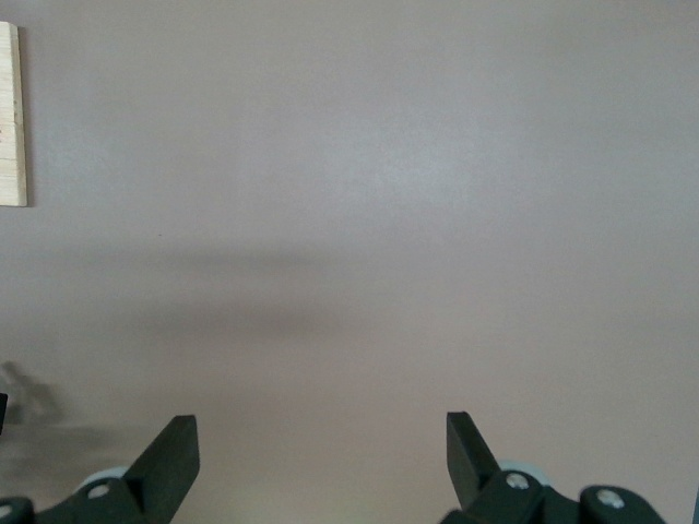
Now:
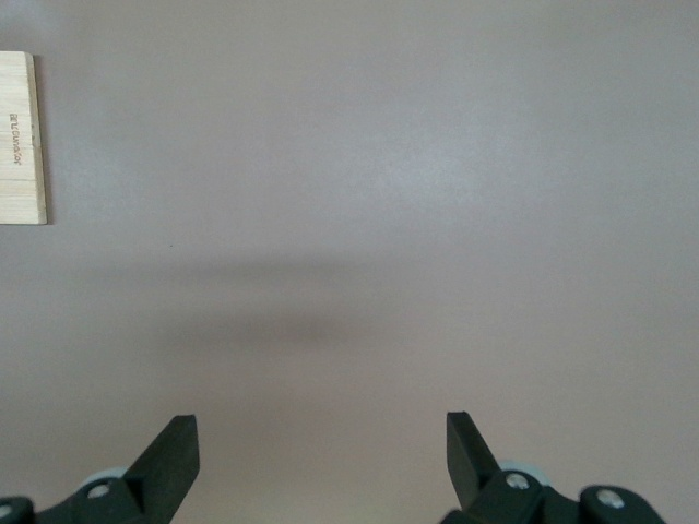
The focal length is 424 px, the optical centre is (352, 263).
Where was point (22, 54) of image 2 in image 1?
[6, 24]
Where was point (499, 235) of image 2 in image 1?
[492, 238]
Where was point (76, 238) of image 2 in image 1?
[59, 223]
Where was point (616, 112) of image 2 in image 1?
[609, 124]
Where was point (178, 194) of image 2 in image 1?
[169, 182]
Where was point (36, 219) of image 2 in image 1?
[16, 201]
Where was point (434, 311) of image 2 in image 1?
[424, 311]
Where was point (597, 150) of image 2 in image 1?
[590, 159]
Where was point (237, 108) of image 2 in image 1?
[235, 97]
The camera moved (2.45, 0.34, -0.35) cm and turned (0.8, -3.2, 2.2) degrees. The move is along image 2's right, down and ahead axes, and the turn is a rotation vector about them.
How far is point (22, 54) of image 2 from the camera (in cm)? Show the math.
Match in image 1: (6, 24)
Lens distortion: small
Without the rotation = (6, 24) rotated by (-0.8, 3.2, -2.2) degrees = (38, 54)
Parallax in x = 38 - 22 = 16 px
Pixels from centre = 38 - 352 = -314 px
Depth = (focal length * move right - pixels from centre * move ahead) / parallax = (424 * 2.45 - (-314) * (-0.35)) / 16 = (1038.8 - 109.9) / 16 = 928.9 / 16 = 58.1 cm
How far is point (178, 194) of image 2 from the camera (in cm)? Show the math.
Match in image 1: (169, 182)
Lens distortion: small
Without the rotation = (169, 182) rotated by (-0.8, 3.2, -2.2) degrees = (194, 196)
Parallax in x = 194 - 178 = 16 px
Pixels from centre = 194 - 352 = -158 px
Depth = (focal length * move right - pixels from centre * move ahead) / parallax = (424 * 2.45 - (-158) * (-0.35)) / 16 = (1038.8 - 55.3) / 16 = 983.5 / 16 = 61.5 cm
